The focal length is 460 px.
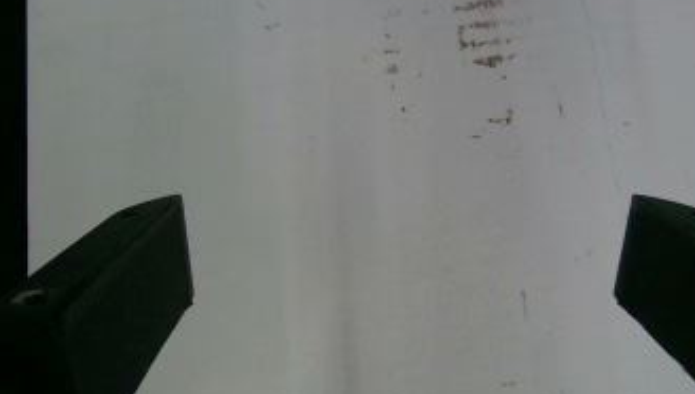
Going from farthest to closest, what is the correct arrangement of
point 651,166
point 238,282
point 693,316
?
point 651,166, point 238,282, point 693,316

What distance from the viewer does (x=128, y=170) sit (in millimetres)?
230

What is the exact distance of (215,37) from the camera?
0.789 feet

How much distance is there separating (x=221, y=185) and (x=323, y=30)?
9.8cm

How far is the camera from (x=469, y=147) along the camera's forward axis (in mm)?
242

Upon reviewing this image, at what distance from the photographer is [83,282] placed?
65mm

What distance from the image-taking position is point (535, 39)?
0.252 meters

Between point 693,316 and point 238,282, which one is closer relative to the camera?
point 693,316

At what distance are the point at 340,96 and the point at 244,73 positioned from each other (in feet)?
0.167

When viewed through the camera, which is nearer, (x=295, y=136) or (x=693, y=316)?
(x=693, y=316)

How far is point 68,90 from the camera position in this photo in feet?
0.765

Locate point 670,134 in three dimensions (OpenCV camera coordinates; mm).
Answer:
(181, -35, 250)

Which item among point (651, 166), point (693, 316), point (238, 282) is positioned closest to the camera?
point (693, 316)

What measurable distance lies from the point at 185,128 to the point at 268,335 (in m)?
0.111

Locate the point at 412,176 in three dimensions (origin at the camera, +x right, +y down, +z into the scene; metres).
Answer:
(0.034, -0.010, 0.238)

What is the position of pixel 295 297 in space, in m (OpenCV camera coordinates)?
(-0.025, 0.049, 0.227)

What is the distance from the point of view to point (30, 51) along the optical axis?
23.4 centimetres

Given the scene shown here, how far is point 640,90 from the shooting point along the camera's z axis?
25.2 cm

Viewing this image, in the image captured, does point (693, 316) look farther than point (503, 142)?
No

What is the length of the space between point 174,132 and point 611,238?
234 mm

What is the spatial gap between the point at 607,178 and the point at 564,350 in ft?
0.308

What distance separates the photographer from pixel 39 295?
2.46 inches
